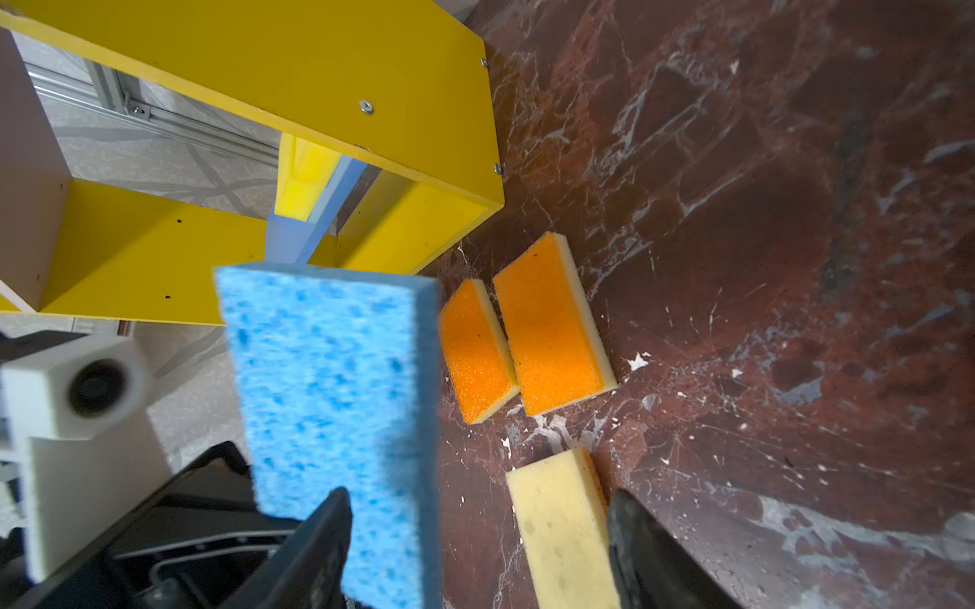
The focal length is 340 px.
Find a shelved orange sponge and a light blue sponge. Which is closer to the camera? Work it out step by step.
Shelved orange sponge: pixel (563, 366), depth ≈ 23.8 cm
Light blue sponge: pixel (333, 339), depth ≈ 10.0 cm
Comparison: 10.0 < 23.8
Answer: light blue sponge
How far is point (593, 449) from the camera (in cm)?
23.7
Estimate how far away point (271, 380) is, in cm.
11.3
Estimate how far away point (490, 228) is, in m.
0.35
